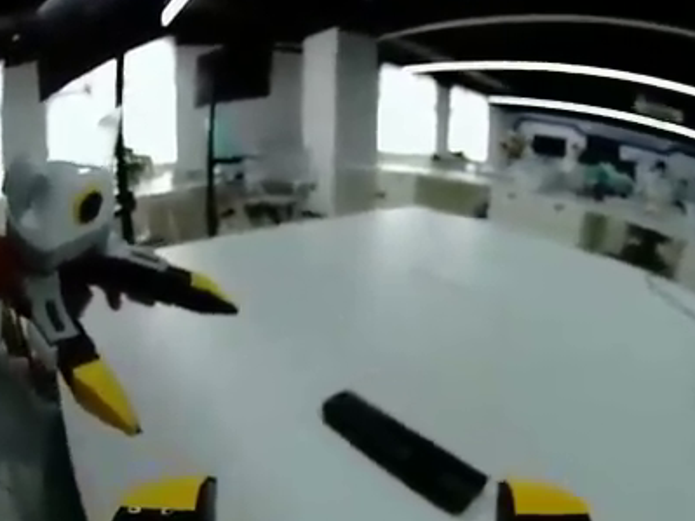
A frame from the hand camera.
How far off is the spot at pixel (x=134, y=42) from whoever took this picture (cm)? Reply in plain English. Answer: In camera coordinates, the spot at pixel (x=134, y=42) has a depth of 65.2 centimetres.
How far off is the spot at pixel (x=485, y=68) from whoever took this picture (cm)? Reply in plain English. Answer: In camera coordinates, the spot at pixel (x=485, y=68) has a depth of 419.9 centimetres.
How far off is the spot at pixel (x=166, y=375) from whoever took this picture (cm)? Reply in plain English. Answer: In camera coordinates, the spot at pixel (x=166, y=375) has a depth of 33.5 centimetres.
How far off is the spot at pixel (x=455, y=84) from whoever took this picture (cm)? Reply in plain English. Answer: In camera coordinates, the spot at pixel (x=455, y=84) has a depth of 462.5 centimetres.
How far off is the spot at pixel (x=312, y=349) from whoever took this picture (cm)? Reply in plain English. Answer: In camera coordinates, the spot at pixel (x=312, y=349) has a depth of 40.0 centimetres.
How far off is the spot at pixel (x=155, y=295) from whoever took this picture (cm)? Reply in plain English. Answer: In camera coordinates, the spot at pixel (x=155, y=295) has a depth of 25.7 centimetres.
